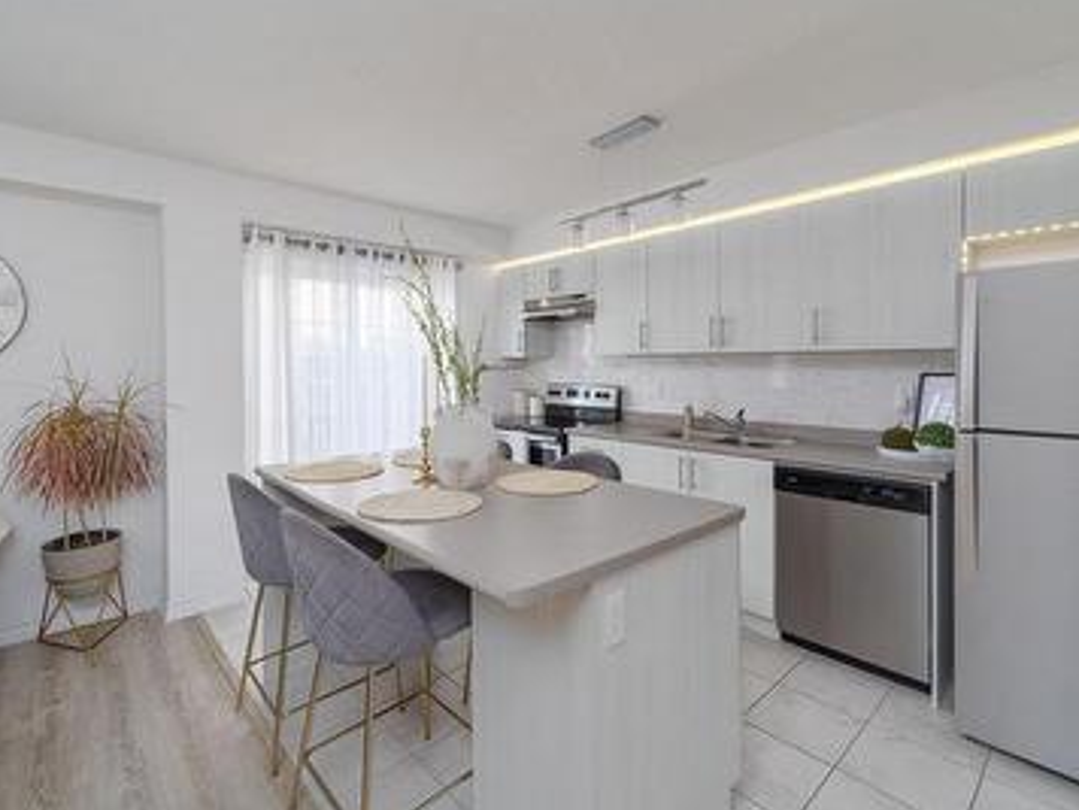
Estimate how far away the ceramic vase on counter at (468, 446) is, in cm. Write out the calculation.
Edges: (464, 403), (464, 490)
Real span ≈ 29.1 cm
Apparent span = 490 − 403 = 87 px
Focal length ≈ 530 px
Depth = focal length × real span ÷ apparent span = 530 × 29.1 ÷ 87 = 177.3 cm
